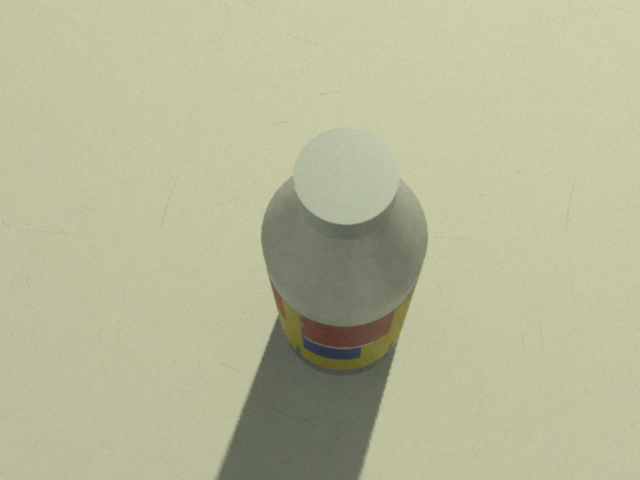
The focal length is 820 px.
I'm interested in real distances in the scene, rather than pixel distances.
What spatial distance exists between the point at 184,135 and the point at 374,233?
19.7cm

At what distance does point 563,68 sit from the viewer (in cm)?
42.5

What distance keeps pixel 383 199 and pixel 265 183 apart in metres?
0.184

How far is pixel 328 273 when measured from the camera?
255mm

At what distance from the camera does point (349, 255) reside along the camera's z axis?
0.814 ft

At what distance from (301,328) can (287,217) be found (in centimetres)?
6.3

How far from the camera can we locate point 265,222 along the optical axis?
0.276 metres

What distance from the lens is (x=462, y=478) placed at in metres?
0.357

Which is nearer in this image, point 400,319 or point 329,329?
point 329,329

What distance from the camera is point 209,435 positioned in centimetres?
36.6

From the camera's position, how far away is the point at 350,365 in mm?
350

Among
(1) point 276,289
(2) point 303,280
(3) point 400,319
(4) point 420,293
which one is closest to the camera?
(2) point 303,280

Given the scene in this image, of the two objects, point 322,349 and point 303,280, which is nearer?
point 303,280

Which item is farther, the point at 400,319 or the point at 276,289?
the point at 400,319

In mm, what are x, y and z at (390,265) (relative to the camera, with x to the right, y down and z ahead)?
(22, 8, 258)

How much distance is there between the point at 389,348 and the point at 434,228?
0.070m

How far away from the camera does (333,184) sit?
230 mm

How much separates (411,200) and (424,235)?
0.042 ft

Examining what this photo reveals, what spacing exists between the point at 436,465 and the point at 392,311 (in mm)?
109

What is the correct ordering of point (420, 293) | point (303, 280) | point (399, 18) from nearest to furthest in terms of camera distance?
point (303, 280), point (420, 293), point (399, 18)

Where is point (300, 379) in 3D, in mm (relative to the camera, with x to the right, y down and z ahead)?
(-9, 64, 373)

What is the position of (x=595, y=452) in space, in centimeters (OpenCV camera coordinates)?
(12.1, 9.3, 36.0)

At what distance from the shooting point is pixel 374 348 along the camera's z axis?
1.085 feet
